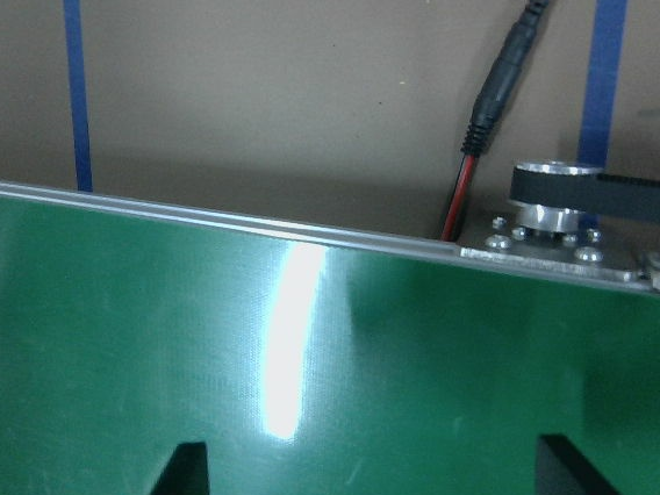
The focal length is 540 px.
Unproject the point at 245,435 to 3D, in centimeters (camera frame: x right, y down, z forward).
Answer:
(-3.1, 6.9, 19.8)

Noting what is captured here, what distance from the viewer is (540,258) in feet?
0.50

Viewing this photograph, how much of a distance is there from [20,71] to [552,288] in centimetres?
28.6

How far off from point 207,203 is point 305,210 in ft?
0.17

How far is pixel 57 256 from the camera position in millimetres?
212

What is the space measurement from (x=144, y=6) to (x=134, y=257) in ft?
0.43

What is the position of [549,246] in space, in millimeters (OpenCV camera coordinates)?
(67, 0, 164)

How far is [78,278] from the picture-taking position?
210 millimetres

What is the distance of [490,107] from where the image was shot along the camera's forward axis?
0.20m

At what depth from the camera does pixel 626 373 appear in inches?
5.89

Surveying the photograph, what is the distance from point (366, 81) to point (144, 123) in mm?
116

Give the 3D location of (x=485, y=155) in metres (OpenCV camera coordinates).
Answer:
(0.062, -0.037, 0.213)

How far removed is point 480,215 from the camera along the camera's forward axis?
0.717 feet

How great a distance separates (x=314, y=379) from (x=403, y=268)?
0.169ft

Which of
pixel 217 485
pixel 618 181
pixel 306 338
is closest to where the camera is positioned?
pixel 618 181

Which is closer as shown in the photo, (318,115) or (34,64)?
(318,115)

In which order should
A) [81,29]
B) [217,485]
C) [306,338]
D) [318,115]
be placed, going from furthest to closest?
[81,29] > [318,115] > [217,485] > [306,338]

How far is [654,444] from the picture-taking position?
0.15 meters

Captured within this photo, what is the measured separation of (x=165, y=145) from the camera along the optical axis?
26.5 cm

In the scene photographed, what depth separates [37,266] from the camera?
216mm

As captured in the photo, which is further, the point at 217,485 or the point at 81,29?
the point at 81,29

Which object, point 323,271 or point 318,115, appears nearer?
point 323,271
